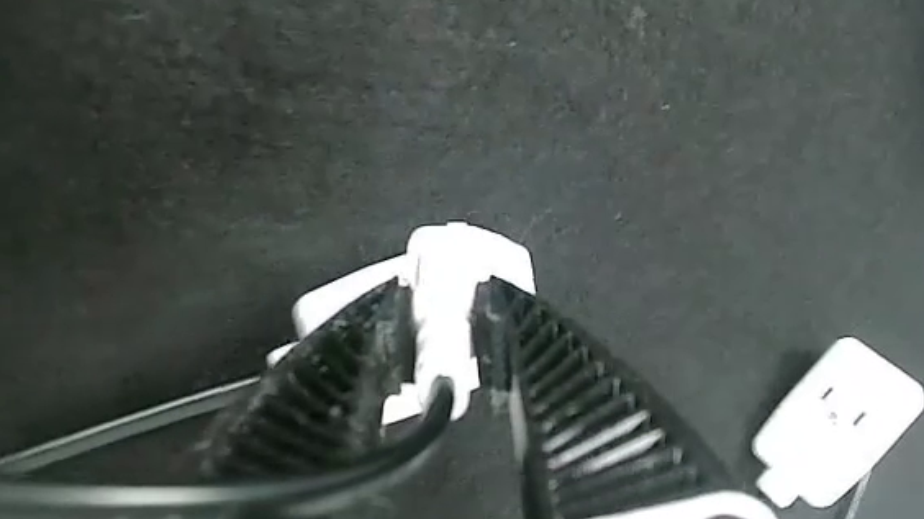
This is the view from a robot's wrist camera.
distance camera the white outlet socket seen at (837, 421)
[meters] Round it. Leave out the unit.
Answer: 0.23
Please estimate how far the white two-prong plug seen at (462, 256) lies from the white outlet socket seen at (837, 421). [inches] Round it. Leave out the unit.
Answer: 6
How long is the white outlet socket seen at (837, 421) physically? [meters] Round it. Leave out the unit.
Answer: 0.06
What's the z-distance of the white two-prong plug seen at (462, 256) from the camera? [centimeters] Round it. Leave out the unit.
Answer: 14
